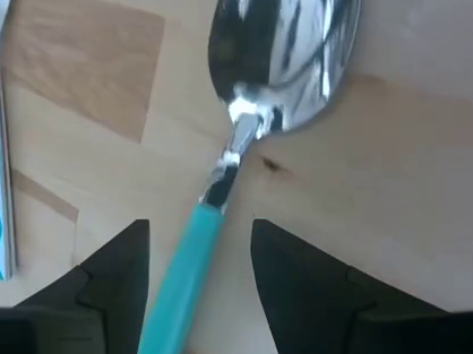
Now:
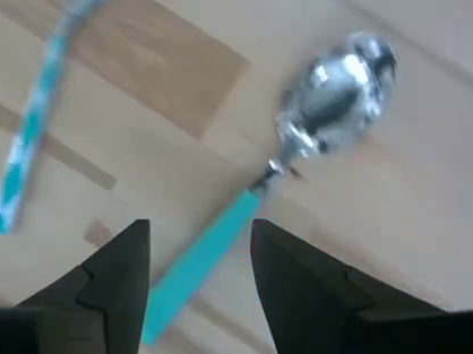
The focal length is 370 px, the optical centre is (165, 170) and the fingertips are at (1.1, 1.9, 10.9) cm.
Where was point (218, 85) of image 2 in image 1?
[141, 64]
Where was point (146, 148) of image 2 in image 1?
[94, 165]
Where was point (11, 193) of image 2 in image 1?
out of view
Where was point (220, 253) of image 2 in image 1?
[192, 286]
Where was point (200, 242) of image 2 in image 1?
[172, 274]
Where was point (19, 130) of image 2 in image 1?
out of view
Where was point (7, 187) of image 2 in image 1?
out of view
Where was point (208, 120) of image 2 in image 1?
[144, 115]
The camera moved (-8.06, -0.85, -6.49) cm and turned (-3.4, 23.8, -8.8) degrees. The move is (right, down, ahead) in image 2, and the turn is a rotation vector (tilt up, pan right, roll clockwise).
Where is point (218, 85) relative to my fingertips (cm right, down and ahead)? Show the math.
Same point in image 1: (141, 64)
Lens distortion: small
Without the rotation = (141, 64) rotated by (3.4, -23.8, 8.8) degrees = (-7, 10)
Shift in x = -7 - 218 = -225 px
Pixels from centre = -7 - 165 = -172 px
Depth = (focal length * move right - pixels from centre * move ahead) / shift = (370 * (-8.06) - (-172) * (-6.49)) / (-225) = (-2982.2 - 1116.28) / (-225) = -4098.48 / (-225) = 18.2 cm
Right of the camera = (x - centre x) * depth / focal length = (218 - 165) * 18.2 / 370 = 2.6 cm
Down from the camera = (y - centre y) * depth / focal length = (85 - 170) * 18.2 / 370 = -4.2 cm
From the fingertips = (right, down, depth) - fingertips = (2.6, -4.2, 18.2) - (1.1, 1.9, 10.9) = (1.5, -6.1, 7.3) cm
Is that point where the fingertips would close? no
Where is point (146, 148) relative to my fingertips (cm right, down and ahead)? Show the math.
Same point in image 1: (94, 165)
Lens distortion: small
Without the rotation = (94, 165) rotated by (3.4, -23.8, 8.8) degrees = (-87, 113)
Shift in x = -87 - 146 = -233 px
Pixels from centre = -87 - 165 = -252 px
Depth = (focal length * move right - pixels from centre * move ahead) / shift = (370 * (-8.06) - (-252) * (-6.49)) / (-233) = (-2982.2 - 1635.48) / (-233) = -4617.68 / (-233) = 19.8 cm
Right of the camera = (x - centre x) * depth / focal length = (146 - 165) * 19.8 / 370 = -1.0 cm
Down from the camera = (y - centre y) * depth / focal length = (148 - 170) * 19.8 / 370 = -1.2 cm
From the fingertips = (right, down, depth) - fingertips = (-1.0, -1.2, 19.8) - (1.1, 1.9, 10.9) = (-2.1, -3.1, 8.9) cm
Is that point where the fingertips would close? no
